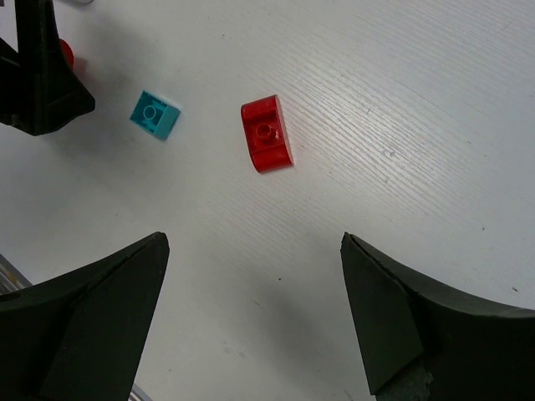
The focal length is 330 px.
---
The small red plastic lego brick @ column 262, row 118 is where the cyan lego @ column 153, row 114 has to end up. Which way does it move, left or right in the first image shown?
Right
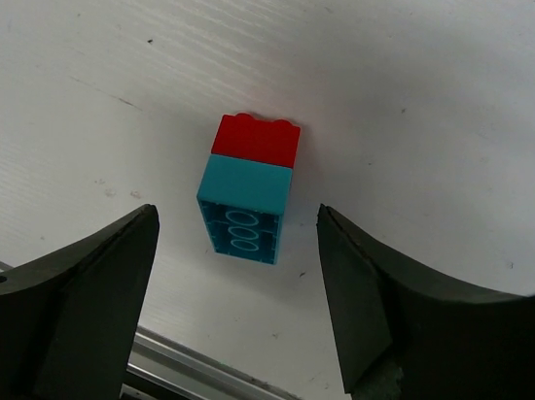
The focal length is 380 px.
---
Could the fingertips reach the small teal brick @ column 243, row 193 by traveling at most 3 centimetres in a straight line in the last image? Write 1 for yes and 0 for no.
1
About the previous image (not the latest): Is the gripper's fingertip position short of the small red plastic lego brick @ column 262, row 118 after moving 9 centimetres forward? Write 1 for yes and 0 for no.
1
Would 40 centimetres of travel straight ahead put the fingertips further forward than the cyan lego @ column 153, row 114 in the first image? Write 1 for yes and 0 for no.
1
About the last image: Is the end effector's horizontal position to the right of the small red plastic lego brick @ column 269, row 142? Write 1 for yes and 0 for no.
0
